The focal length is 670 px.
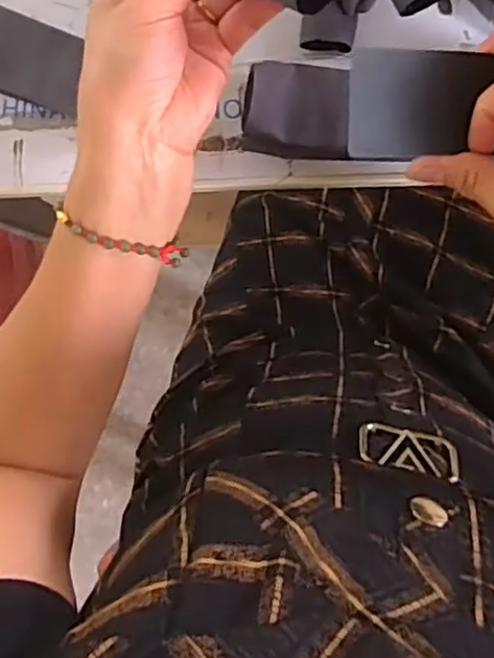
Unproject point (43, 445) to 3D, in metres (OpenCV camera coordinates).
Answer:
(-0.111, 0.063, 0.370)

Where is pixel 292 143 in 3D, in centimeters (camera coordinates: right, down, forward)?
(2.7, -10.8, 37.9)

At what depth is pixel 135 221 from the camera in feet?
1.053

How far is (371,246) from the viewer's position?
64.7cm

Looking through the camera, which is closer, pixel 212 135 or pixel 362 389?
pixel 212 135

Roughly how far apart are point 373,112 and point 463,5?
0.185m

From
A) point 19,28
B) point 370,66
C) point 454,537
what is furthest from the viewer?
point 19,28

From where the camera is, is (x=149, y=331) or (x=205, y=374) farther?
(x=149, y=331)

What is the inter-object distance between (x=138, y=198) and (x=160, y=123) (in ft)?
0.122

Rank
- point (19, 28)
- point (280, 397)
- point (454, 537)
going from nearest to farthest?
point (454, 537)
point (19, 28)
point (280, 397)

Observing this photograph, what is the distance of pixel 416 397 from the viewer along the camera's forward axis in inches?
19.78

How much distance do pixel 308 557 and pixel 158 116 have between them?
20.2 centimetres

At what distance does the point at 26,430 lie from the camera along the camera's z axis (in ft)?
1.215

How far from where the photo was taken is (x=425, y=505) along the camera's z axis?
1.041 ft

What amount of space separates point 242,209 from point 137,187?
36.7 centimetres

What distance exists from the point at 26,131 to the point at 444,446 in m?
0.330

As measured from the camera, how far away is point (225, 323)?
0.622 m

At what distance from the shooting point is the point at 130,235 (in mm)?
324

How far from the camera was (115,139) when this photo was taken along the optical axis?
11.78 inches

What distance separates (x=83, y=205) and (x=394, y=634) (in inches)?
8.66

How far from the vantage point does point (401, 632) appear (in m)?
0.257

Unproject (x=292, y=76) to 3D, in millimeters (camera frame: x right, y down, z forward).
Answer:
(26, -145, 371)

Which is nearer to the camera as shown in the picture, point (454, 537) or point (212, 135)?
point (454, 537)
